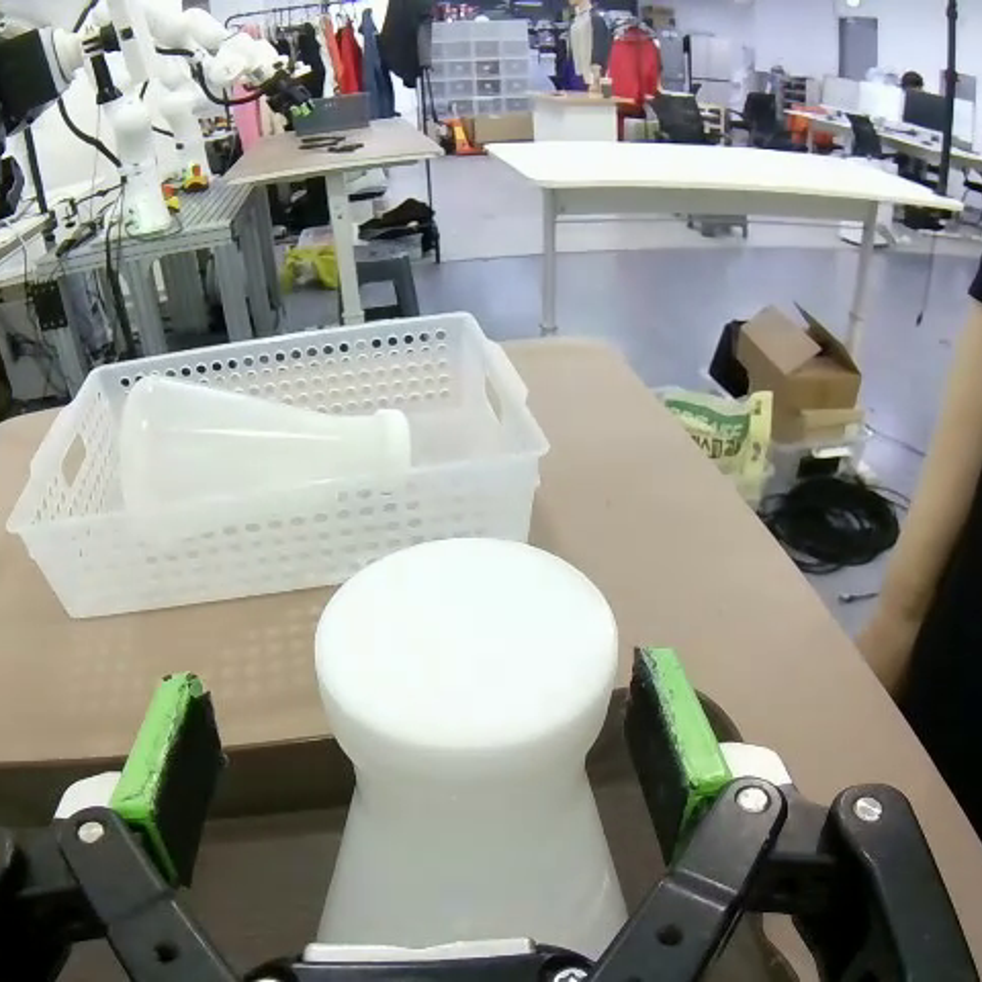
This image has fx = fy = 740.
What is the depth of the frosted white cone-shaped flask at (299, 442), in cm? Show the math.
Actual span ≈ 16.8 cm
Edge pixels: (121, 442), (410, 442)
Span in pixels = 410 - 121 = 289 px
Depth = focal length * actual span / span in pixels = 740 * 16.8 / 289 = 43.0 cm
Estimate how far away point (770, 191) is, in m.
1.382
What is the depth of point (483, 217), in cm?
431.2
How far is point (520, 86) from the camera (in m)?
5.023
